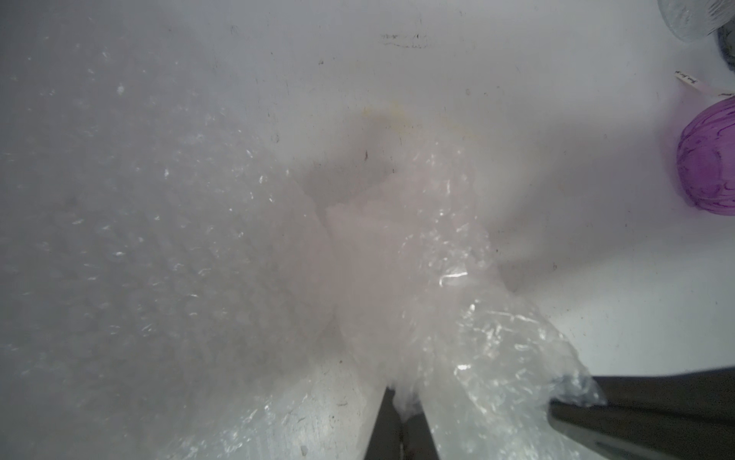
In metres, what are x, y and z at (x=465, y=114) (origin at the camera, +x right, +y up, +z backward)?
(0.064, 0.085, -0.189)

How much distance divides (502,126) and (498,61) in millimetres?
49

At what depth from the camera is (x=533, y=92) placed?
213 millimetres

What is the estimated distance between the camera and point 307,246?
14.5 centimetres

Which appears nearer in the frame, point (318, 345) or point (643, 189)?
point (318, 345)

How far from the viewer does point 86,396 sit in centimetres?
11.2

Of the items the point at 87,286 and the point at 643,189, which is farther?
the point at 643,189

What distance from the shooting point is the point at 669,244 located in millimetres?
251

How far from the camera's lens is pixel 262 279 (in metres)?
0.137

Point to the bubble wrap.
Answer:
[458, 278]

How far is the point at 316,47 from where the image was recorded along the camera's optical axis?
15.8 centimetres

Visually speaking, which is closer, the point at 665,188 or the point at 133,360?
the point at 133,360

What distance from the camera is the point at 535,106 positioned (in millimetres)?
213

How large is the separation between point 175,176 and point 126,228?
3.0 centimetres

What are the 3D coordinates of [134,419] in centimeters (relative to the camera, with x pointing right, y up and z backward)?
(-11.2, -7.8, -11.7)

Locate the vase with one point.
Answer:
(711, 161)

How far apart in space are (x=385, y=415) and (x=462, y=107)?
18.9 centimetres

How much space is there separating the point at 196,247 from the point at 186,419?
0.078 metres

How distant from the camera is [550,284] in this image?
0.205m
